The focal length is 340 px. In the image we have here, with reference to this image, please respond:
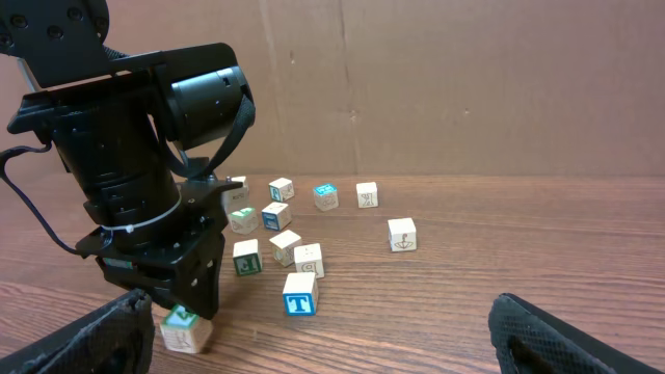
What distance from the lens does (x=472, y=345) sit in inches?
11.32

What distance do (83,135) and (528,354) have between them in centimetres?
23.7

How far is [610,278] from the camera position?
33.2 centimetres

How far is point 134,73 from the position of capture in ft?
0.718

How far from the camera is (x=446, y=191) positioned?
1.779 ft

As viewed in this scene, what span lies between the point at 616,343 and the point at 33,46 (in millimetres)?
443

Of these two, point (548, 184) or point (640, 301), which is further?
point (548, 184)

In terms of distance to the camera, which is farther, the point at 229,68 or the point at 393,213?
the point at 393,213

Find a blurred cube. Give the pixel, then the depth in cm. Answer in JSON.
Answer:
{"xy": [186, 332], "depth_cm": 28.5}

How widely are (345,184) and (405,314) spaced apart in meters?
0.316

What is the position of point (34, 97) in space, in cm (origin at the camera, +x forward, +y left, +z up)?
(19.8, 17.5, 5.3)

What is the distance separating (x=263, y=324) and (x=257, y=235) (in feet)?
0.564

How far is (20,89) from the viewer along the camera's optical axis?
2.772 ft

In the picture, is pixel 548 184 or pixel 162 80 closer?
pixel 162 80

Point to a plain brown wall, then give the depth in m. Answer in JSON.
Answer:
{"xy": [469, 84], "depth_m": 0.521}

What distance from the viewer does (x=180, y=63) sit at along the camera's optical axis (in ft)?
0.726

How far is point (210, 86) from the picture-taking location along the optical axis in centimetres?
22.8

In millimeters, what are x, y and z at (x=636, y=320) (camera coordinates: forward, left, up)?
(288, -265, -116)

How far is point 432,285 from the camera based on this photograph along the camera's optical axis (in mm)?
358
